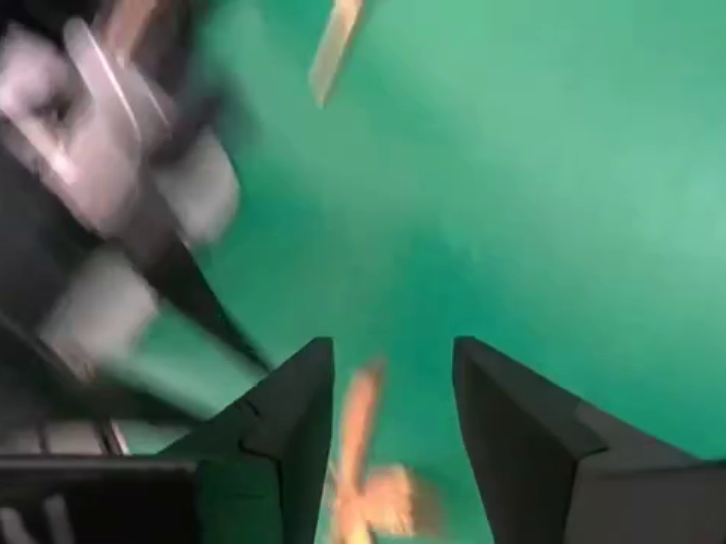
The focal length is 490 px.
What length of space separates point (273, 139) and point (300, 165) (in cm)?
3.3

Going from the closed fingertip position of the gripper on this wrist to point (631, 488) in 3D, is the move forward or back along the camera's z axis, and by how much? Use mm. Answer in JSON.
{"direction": "back", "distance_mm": 60}

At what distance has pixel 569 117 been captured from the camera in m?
0.200

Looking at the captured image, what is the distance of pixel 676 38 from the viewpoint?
0.597 ft

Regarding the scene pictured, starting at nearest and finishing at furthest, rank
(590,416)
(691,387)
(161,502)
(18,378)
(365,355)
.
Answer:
1. (161,502)
2. (590,416)
3. (18,378)
4. (691,387)
5. (365,355)

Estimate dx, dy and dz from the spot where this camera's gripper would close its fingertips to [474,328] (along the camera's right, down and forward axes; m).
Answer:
(0.039, 0.005, 0.099)

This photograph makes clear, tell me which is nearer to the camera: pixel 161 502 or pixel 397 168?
pixel 161 502

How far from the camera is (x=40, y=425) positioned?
5.65 inches

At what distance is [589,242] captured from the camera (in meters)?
0.188

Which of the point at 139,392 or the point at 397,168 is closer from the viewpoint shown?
the point at 139,392

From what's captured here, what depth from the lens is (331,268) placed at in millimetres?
257

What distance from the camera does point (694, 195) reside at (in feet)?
0.561

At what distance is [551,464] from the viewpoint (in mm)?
65

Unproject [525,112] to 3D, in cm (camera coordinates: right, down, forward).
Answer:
(6.9, -6.8, 21.0)

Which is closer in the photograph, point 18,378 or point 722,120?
point 18,378

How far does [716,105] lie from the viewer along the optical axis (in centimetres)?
17.1

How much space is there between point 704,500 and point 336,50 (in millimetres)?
285

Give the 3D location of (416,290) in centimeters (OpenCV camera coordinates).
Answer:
(2.4, 0.9, 22.7)

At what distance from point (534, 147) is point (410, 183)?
0.059m

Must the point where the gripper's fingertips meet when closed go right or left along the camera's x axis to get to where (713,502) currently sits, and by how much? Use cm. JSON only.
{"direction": "right", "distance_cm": 2.1}

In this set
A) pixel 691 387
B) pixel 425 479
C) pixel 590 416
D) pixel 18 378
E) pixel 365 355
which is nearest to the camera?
pixel 590 416

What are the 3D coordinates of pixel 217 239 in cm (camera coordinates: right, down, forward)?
(-9.5, -2.1, 31.6)

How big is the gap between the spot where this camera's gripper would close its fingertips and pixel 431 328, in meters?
0.112

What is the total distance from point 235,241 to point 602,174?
0.682 ft

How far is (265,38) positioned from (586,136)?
0.728 feet

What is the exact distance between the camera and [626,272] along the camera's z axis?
179mm

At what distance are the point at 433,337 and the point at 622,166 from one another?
0.329 feet
